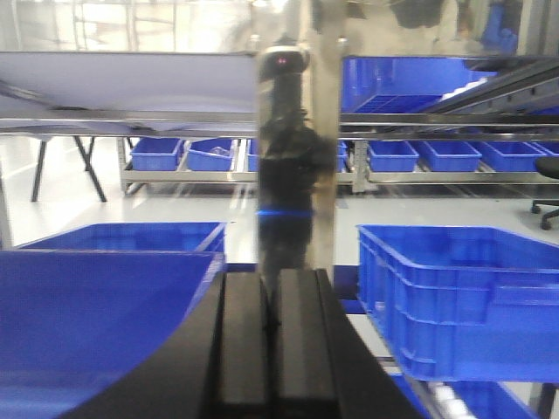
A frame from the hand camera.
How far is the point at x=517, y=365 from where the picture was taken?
about 0.571 meters
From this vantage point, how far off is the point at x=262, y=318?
about 0.099 meters
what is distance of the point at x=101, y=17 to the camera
about 0.203 meters
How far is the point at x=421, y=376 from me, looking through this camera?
about 0.567 meters
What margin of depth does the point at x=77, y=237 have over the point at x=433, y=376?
about 0.272 meters
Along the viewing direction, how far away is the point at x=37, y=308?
about 0.570 meters
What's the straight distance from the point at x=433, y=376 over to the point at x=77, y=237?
about 0.662 meters
